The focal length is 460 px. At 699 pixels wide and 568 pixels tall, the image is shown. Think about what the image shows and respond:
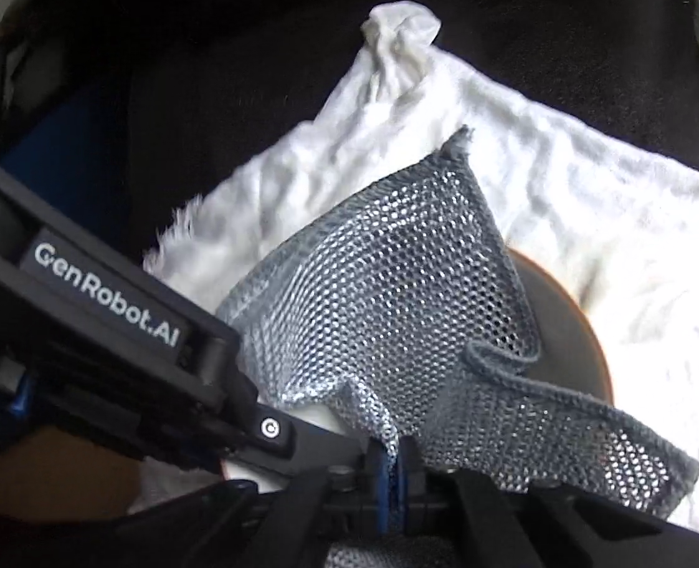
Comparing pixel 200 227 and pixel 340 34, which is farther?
pixel 340 34

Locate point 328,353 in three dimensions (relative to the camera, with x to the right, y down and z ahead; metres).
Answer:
(-0.006, 0.019, 0.129)

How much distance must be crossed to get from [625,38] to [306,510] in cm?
34.0

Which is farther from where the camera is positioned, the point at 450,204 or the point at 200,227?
the point at 200,227

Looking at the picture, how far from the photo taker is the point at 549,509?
0.226 feet

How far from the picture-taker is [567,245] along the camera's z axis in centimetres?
19.1

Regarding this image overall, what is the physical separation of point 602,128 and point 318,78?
18.7 centimetres

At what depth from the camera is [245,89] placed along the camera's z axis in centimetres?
32.1

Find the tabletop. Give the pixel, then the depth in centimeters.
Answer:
[545,21], 27.4 centimeters

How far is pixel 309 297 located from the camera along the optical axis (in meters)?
0.127

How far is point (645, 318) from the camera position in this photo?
16.5 cm

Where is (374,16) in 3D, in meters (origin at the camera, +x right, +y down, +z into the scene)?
(0.014, -0.195, 0.296)

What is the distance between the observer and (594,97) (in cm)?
22.9

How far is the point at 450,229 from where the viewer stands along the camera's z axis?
0.112m

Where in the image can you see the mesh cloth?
[389, 295]

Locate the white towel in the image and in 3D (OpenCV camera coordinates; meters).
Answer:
(670,245), at (0.145, -0.021, 0.175)

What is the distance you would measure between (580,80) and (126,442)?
0.296 m

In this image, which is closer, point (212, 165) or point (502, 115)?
point (502, 115)

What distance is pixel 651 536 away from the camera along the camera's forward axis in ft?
0.173

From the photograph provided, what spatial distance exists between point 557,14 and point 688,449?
0.301 meters
